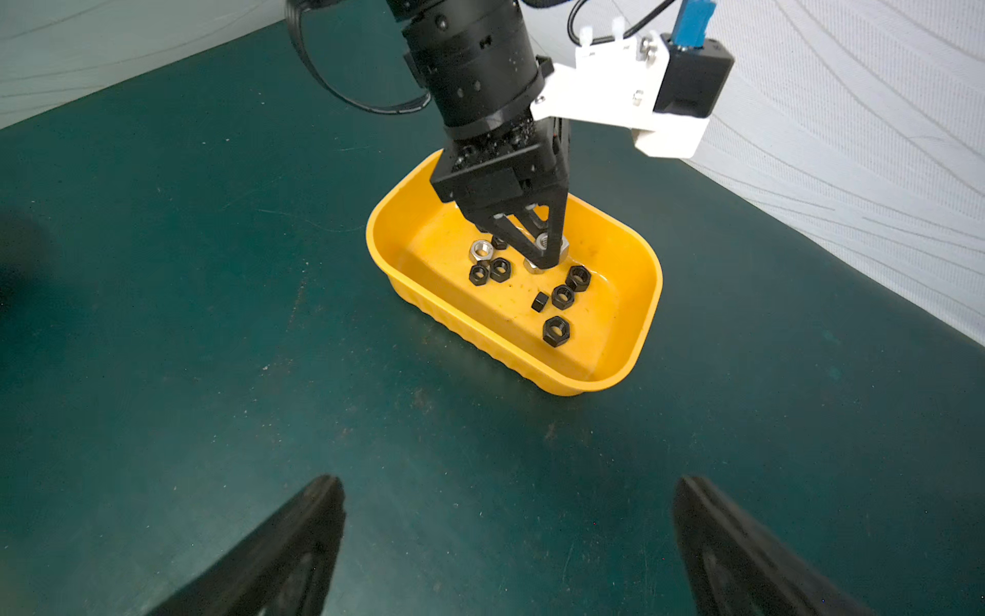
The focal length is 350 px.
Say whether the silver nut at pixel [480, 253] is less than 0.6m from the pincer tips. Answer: yes
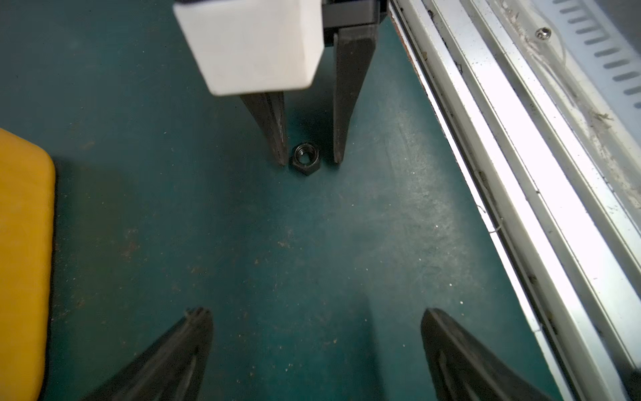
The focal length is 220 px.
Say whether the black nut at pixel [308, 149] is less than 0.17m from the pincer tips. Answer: yes
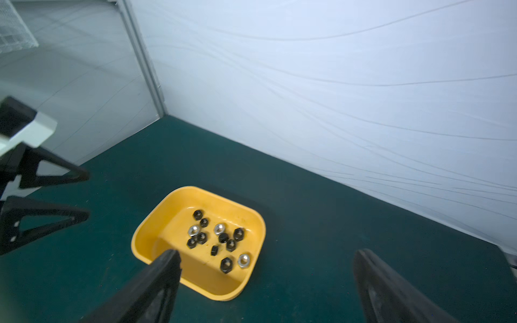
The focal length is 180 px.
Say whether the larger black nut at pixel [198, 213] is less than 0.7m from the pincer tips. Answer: yes
